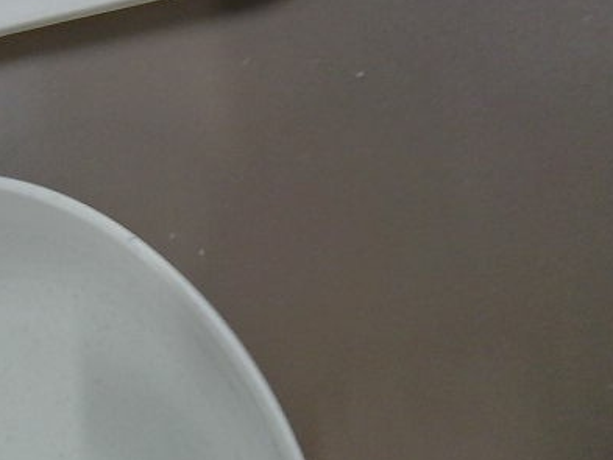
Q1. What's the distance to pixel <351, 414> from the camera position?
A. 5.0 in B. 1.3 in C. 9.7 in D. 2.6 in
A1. C

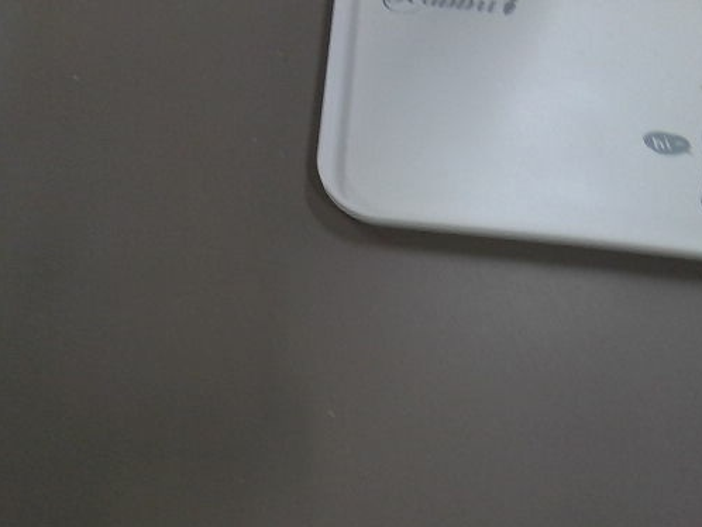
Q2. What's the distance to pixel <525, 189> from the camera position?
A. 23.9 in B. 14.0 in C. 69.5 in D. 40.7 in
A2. B

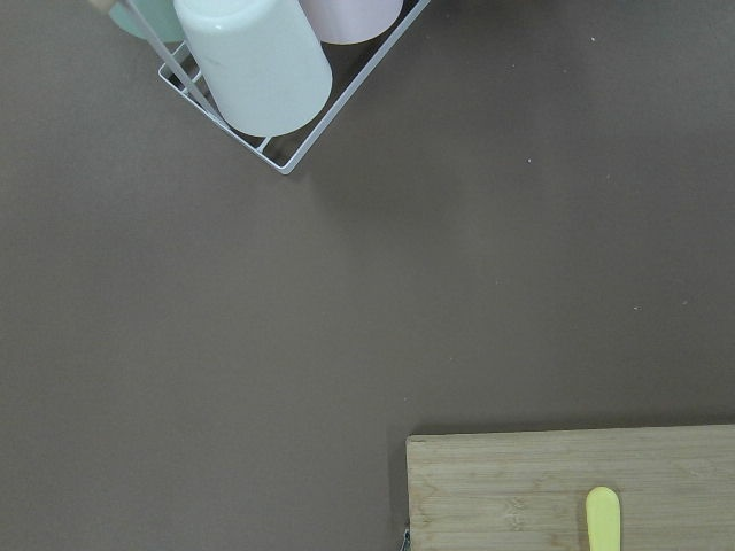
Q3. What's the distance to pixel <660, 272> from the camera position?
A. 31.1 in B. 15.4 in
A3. B

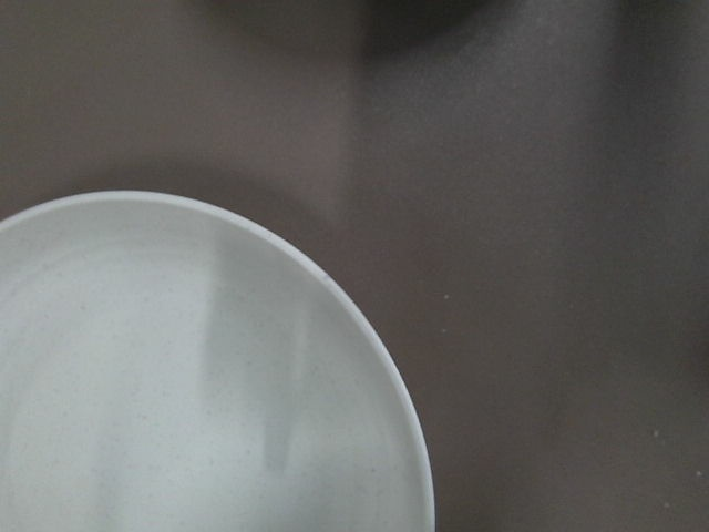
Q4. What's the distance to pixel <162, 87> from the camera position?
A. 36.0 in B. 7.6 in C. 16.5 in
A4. B

